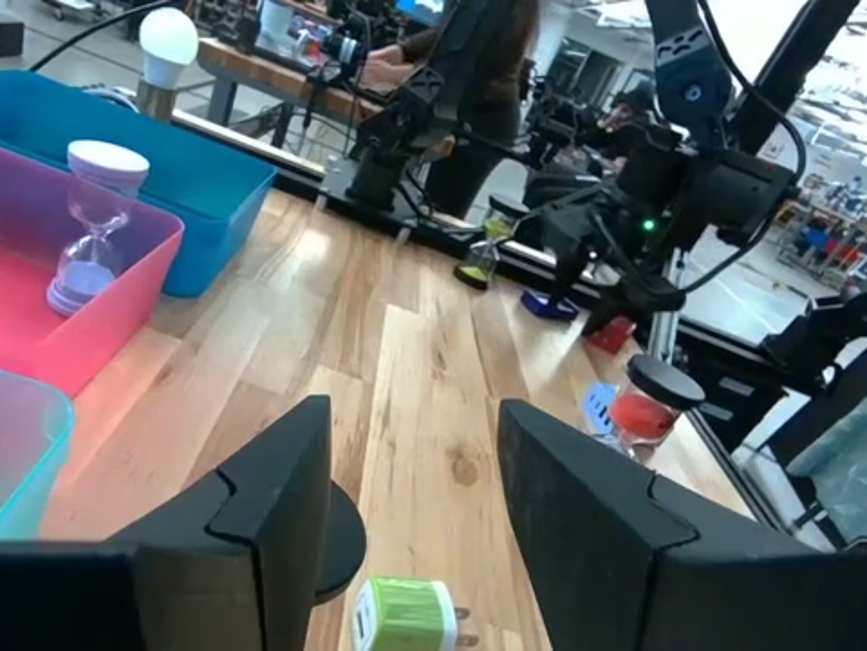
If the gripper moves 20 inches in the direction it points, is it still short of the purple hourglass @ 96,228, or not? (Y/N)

N

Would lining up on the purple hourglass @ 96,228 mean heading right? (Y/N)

N

